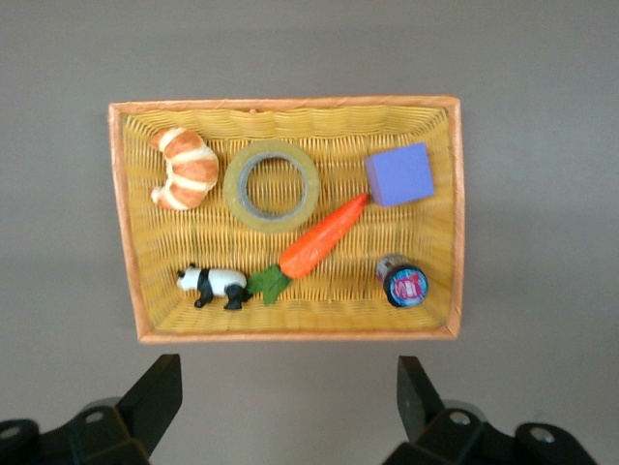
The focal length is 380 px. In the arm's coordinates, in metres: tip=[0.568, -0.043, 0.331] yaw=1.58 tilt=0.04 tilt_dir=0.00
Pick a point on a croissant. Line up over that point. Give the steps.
Croissant: at (191, 165)
Where the gripper would land: (304, 255)
Error right in the image ≈ -0.129 m
Error up in the image ≈ 0.112 m
Image right, in the arm's axes = (cos(yaw), sin(yaw)) = (cos(1.58), sin(1.58)) = (-0.009, 1.000)
Image up, in the arm's axes = (-sin(yaw), cos(yaw)) = (-1.000, -0.009)
Move = error right * image right + error up * image up = -0.129 * (-0.009, 1.000) + 0.112 * (-1.000, -0.009) = (-0.111, -0.130) m
Goal = tip + move = (0.568, -0.043) + (-0.111, -0.130) = (0.457, -0.173) m
Length of the move = sqrt((-0.111)^2 + (-0.130)^2) = 0.171 m
Lined up already (within 0.02 m)? 0.171 >= 0.02, so no
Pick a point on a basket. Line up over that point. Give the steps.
Basket: at (338, 302)
Where the gripper would land: (304, 255)
Error right in the image ≈ 0.044 m
Error up in the image ≈ -0.070 m
Image right, in the arm's axes = (cos(yaw), sin(yaw)) = (cos(1.58), sin(1.58)) = (-0.009, 1.000)
Image up, in the arm's axes = (-sin(yaw), cos(yaw)) = (-1.000, -0.009)
Move = error right * image right + error up * image up = 0.044 * (-0.009, 1.000) + (-0.070) * (-1.000, -0.009) = (0.070, 0.045) m
Goal = tip + move = (0.568, -0.043) + (0.070, 0.045) = (0.638, 0.002) m
Length of the move = sqrt(0.070^2 + 0.045^2) = 0.083 m
Lined up already (within 0.02 m)? 0.083 >= 0.02, so no
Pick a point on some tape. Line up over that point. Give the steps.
Tape: at (256, 152)
Where the gripper would land: (304, 255)
Error right in the image ≈ -0.053 m
Error up in the image ≈ 0.125 m
Image right, in the arm's axes = (cos(yaw), sin(yaw)) = (cos(1.58), sin(1.58)) = (-0.009, 1.000)
Image up, in the arm's axes = (-sin(yaw), cos(yaw)) = (-1.000, -0.009)
Move = error right * image right + error up * image up = -0.053 * (-0.009, 1.000) + 0.125 * (-1.000, -0.009) = (-0.125, -0.054) m
Goal = tip + move = (0.568, -0.043) + (-0.125, -0.054) = (0.443, -0.097) m
Length of the move = sqrt((-0.125)^2 + (-0.054)^2) = 0.136 m
Lined up already (within 0.02 m)? 0.136 >= 0.02, so no
